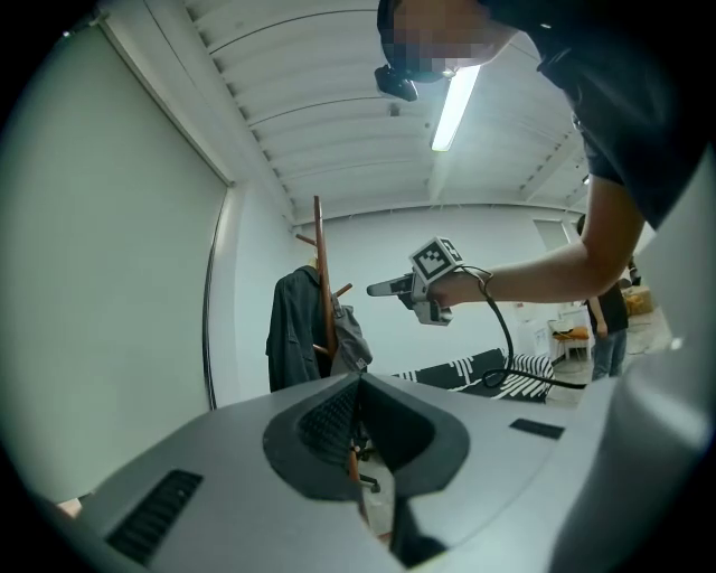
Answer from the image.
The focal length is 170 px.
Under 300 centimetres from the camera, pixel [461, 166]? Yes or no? Yes.
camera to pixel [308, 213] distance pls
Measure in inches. Depth: 89.7 inches.
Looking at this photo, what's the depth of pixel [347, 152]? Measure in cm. Looks like 156.1 centimetres.
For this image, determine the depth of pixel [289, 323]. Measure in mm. 323 millimetres or so.
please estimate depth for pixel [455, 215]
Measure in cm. I'd say 228.4 centimetres.
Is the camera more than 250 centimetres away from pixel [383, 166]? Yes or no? No.
